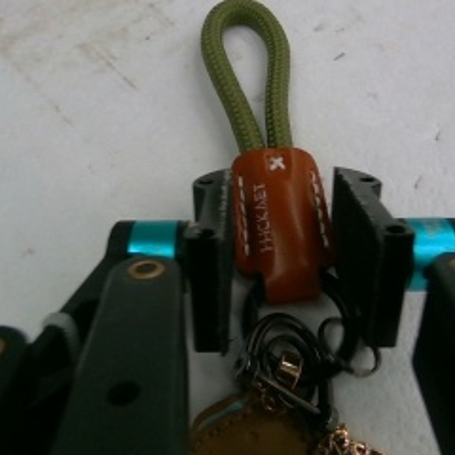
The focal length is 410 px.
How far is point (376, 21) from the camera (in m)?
0.143
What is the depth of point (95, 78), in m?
0.130
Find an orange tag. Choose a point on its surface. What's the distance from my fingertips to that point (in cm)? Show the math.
Where the fingertips would meet: at (282, 251), depth: about 11.2 cm
Orange tag: at (281, 222), depth: about 9.0 cm
Forward = object depth - fingertip depth = 9.0 - 11.2 = -2.2 cm
Right of the fingertips: about -0.2 cm
Down from the fingertips: about -0.7 cm
Distance = sqrt(forward^2 + right^2 + down^2) = sqrt((-2.2)^2 + (-0.2)^2 + (-0.7)^2) = 2.3 cm
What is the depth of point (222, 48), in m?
0.130
